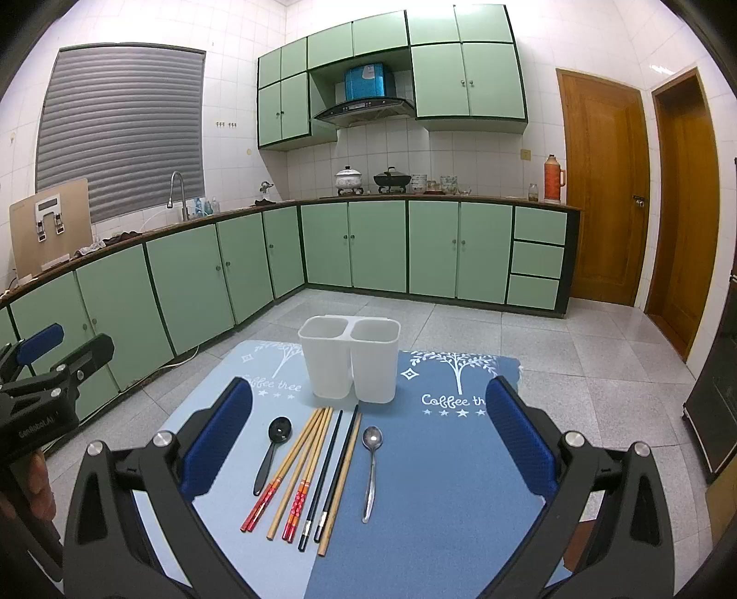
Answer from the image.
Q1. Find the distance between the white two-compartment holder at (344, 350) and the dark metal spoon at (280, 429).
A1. About 15.7 centimetres apart.

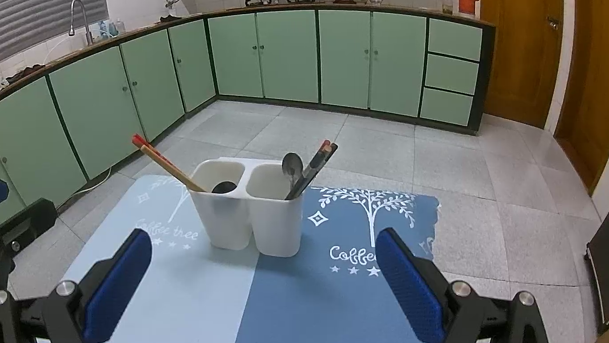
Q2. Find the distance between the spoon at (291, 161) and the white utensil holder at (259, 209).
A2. About 7.6 centimetres apart.

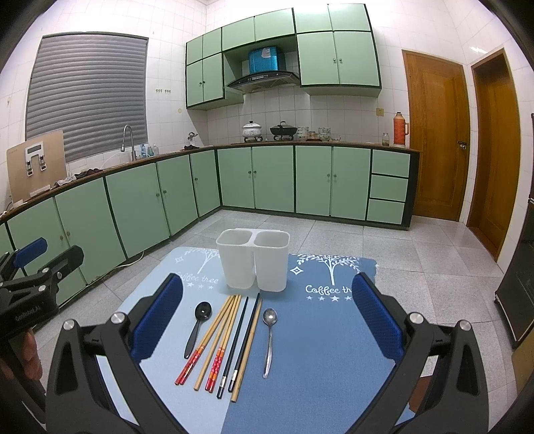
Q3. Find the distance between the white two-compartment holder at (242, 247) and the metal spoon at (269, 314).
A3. About 14.5 centimetres apart.

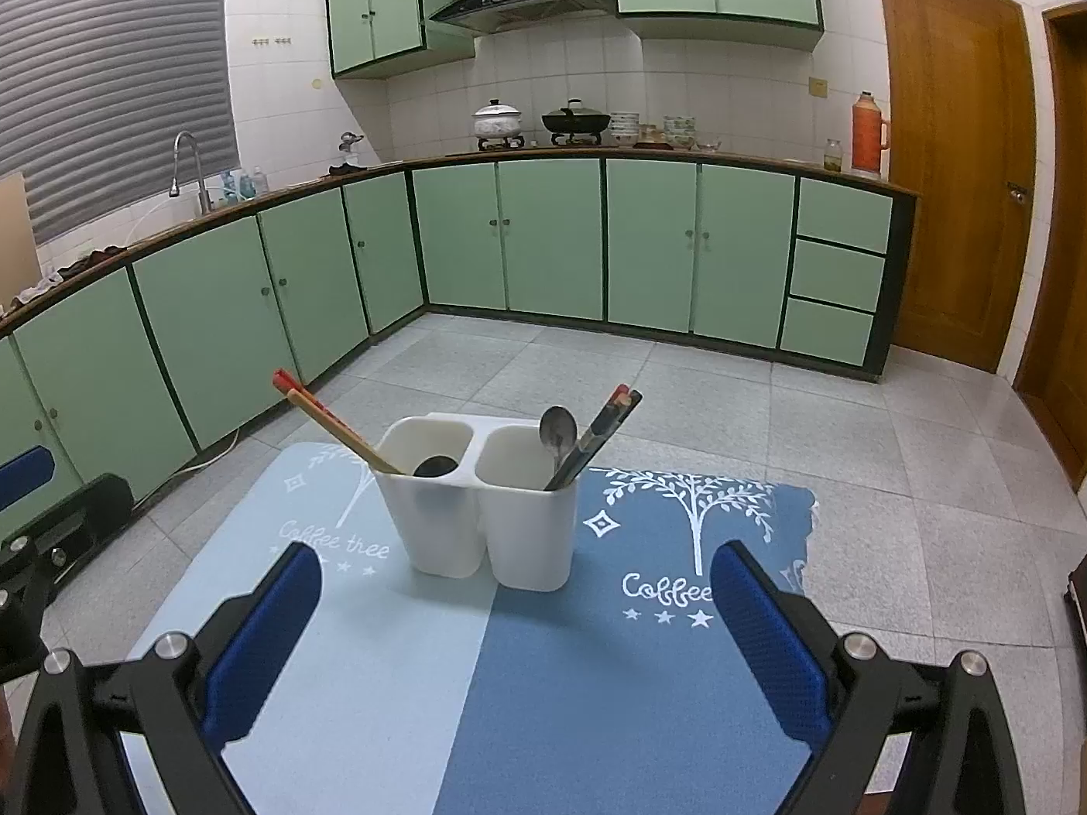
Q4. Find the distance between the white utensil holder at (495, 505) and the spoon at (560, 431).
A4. About 7.1 centimetres apart.

